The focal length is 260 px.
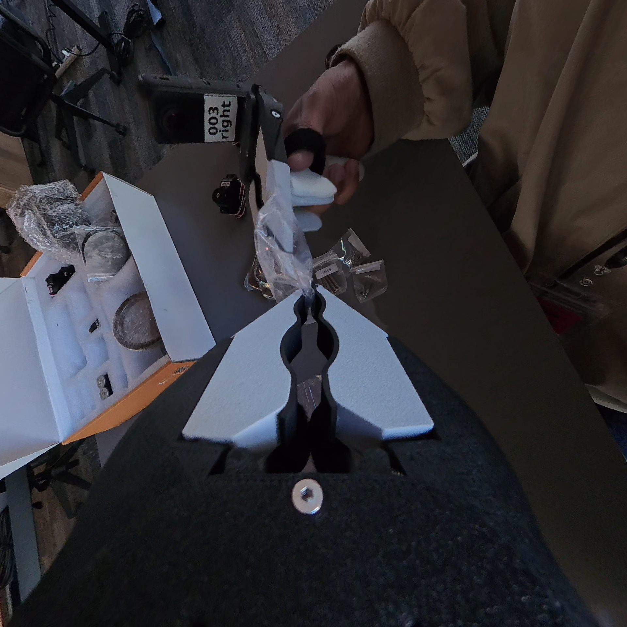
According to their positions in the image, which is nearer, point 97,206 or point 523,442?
point 523,442

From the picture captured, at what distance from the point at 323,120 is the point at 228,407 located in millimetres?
240

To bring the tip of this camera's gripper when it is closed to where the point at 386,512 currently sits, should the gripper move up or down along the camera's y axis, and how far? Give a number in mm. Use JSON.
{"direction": "down", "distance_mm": 50}

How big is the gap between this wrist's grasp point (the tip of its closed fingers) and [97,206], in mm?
475

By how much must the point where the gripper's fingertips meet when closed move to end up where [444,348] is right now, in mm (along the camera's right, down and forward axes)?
(143, 53, 135)

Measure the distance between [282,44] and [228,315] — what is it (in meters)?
1.611

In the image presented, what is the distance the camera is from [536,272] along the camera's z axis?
0.861 feet

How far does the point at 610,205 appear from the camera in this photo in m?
0.183

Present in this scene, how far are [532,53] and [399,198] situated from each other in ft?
0.471

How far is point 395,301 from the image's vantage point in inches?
12.18

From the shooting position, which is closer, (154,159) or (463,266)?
(463,266)

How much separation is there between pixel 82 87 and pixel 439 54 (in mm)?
2643

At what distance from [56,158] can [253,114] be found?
9.943 feet

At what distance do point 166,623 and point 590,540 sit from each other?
14.59 inches

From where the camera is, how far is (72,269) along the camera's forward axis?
1.608ft

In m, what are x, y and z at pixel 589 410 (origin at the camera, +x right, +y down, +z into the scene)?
(0.252, 0.088, 0.239)

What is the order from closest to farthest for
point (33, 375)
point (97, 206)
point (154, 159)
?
point (97, 206) → point (33, 375) → point (154, 159)

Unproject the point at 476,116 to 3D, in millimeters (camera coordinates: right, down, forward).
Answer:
(558, -674, 898)

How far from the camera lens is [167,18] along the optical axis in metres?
1.656

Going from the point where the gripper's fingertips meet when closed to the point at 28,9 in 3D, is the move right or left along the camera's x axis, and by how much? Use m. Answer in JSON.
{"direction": "left", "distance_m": 2.590}

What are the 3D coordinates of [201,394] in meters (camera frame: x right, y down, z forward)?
(-0.032, 0.023, 0.074)

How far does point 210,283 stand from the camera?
1.384 ft

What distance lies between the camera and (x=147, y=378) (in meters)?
0.346

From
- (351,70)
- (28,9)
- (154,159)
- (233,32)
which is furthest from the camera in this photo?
(28,9)

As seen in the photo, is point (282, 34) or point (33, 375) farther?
point (282, 34)

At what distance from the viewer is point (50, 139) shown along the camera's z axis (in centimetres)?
220.4

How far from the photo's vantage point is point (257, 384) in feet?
0.254
